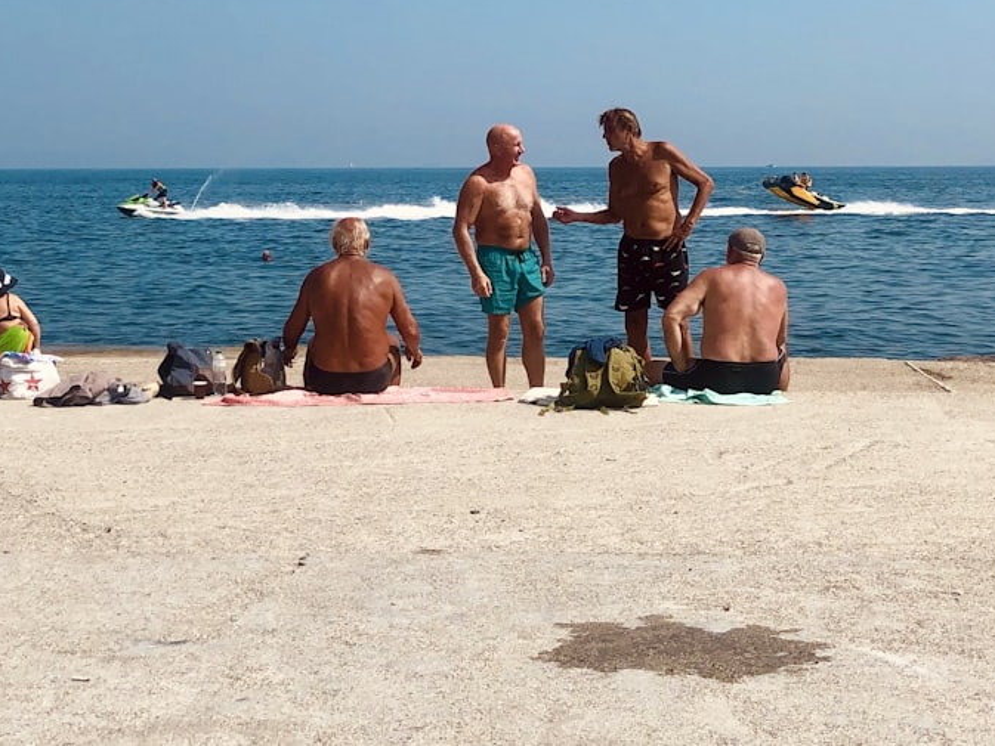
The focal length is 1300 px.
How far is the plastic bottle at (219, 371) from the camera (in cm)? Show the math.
Endpoints: (219, 350), (222, 394)
Physical size ~ 27.4 cm
Size in the image = sqrt((222 - 219)**2 + (394 - 350)**2) = 44 px
Distance = focal length * physical size / size in the image = 1300 * 27.4 / 44 = 809.5 cm
